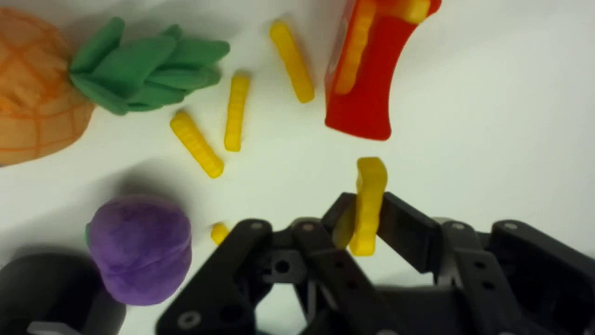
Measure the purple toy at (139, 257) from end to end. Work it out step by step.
Actual size ≈ 7.8 cm
Edges: (136, 196), (142, 305)
Apparent size = sqrt((142 - 136)^2 + (305 - 196)^2) = 109 px
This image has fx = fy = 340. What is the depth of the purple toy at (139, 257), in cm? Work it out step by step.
Depth = focal length * actual size / apparent size = 340 * 7.8 / 109 = 24.3 cm
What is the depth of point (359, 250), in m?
0.104
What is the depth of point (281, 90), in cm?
23.6
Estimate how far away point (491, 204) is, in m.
0.302
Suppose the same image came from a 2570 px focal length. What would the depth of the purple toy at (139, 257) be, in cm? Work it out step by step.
Depth = focal length * actual size / apparent size = 2570 * 7.8 / 109 = 183.9 cm
